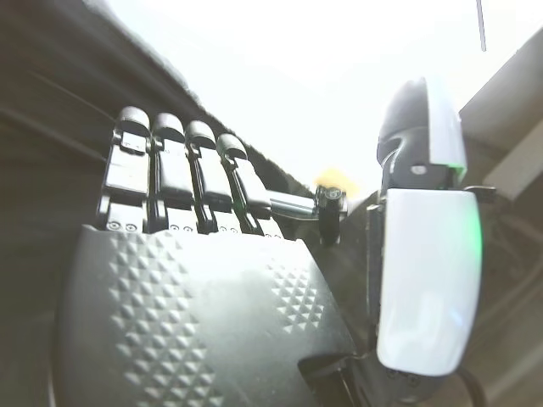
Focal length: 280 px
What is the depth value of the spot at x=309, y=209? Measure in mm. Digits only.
458

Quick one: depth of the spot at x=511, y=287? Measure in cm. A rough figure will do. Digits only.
179

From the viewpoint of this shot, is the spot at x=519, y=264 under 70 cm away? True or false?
false

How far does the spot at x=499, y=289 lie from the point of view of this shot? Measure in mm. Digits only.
1817

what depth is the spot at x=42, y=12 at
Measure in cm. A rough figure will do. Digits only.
46

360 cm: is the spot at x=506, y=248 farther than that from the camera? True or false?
false

